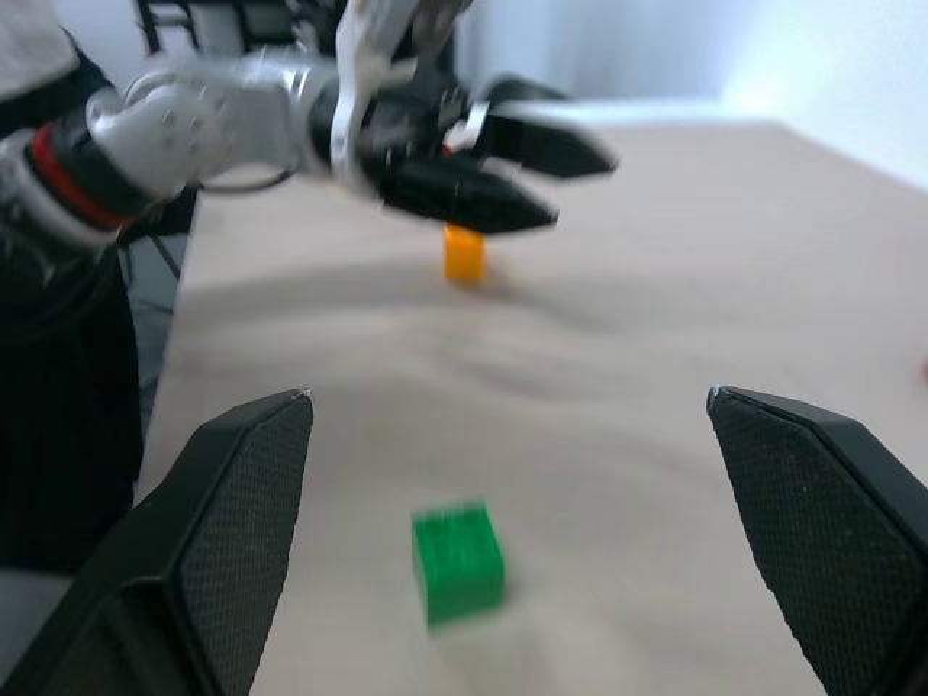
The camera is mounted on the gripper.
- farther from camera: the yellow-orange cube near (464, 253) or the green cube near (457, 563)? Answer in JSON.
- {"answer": "yellow-orange cube"}
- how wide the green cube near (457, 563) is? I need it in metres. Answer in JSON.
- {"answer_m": 0.032}
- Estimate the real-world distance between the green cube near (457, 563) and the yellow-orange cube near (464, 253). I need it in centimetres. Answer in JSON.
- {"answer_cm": 25.1}
